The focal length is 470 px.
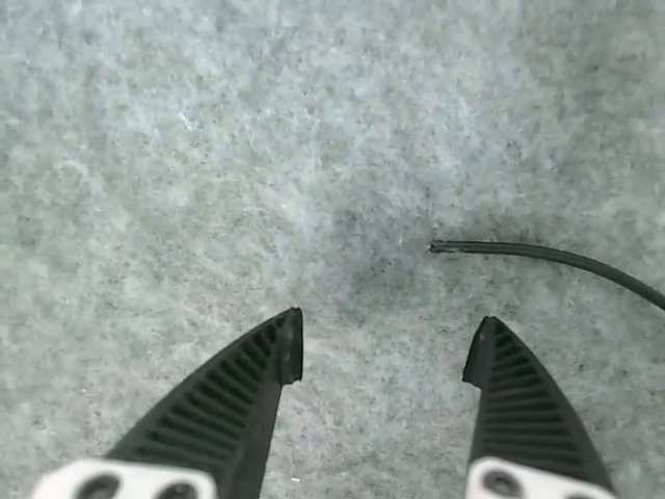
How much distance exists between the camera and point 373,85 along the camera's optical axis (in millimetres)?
147

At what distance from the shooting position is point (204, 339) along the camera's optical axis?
154 mm

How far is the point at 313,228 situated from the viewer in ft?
0.50

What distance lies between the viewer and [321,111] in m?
0.15

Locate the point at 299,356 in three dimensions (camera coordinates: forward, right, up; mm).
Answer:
(120, -11, -27)

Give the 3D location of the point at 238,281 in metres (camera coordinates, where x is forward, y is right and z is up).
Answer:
(0.152, -0.034, -0.010)

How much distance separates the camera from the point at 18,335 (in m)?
0.15

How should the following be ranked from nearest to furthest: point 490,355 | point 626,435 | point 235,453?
1. point 235,453
2. point 490,355
3. point 626,435

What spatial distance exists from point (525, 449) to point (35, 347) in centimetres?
14.8

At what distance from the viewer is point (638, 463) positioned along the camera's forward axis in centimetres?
16.6

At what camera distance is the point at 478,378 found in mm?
109

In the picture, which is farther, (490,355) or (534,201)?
(534,201)

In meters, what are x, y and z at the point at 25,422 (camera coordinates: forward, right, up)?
(0.154, -0.105, -0.057)

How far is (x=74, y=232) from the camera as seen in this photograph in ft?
0.48

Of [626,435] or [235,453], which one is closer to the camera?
[235,453]

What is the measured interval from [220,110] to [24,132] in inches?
2.36

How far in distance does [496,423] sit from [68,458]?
0.14 metres

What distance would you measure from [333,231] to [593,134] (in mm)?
90

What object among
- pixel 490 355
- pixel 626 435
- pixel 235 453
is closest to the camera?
pixel 235 453

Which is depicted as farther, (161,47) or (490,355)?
(161,47)

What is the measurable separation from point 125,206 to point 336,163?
6.7cm

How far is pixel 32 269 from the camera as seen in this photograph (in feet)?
0.49

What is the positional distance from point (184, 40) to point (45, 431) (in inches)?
5.27
